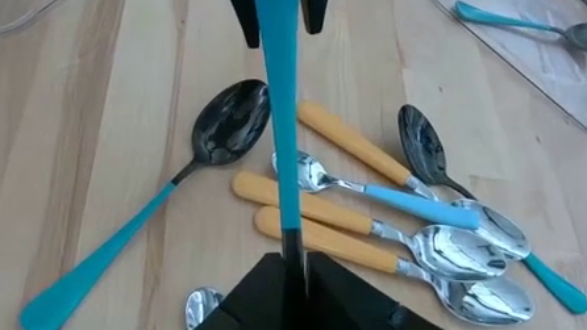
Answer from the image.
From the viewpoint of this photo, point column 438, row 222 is 311 mm away.
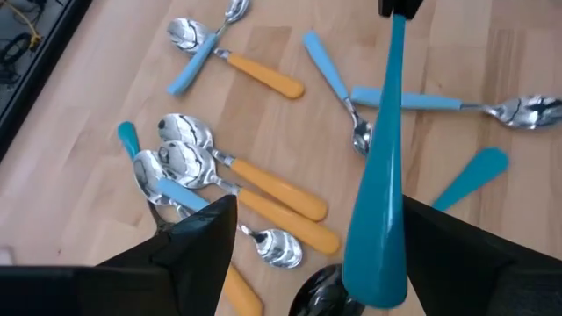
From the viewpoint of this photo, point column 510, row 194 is 206 mm away.
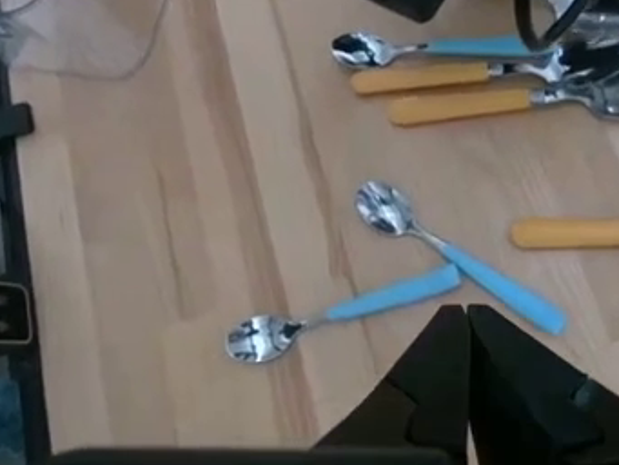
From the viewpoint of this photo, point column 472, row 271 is 357 mm away.
